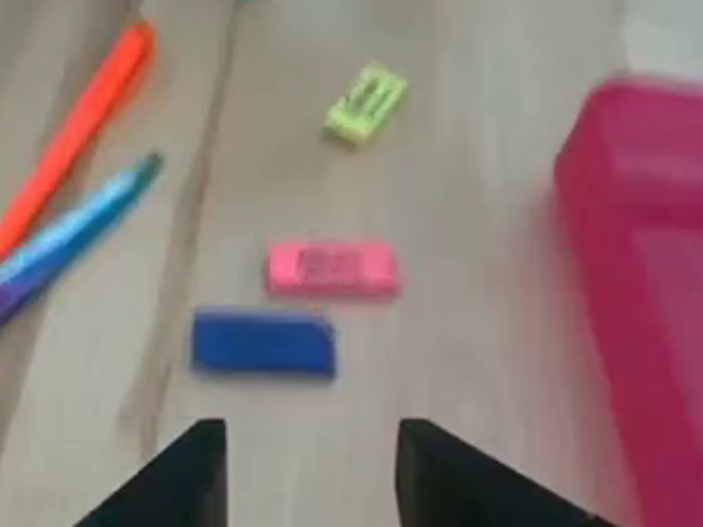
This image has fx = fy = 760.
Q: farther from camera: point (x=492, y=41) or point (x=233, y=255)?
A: point (x=492, y=41)
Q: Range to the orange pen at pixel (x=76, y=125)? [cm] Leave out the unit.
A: 30.0
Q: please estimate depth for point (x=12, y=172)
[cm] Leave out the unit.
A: 28.7
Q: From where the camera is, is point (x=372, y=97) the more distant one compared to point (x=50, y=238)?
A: yes
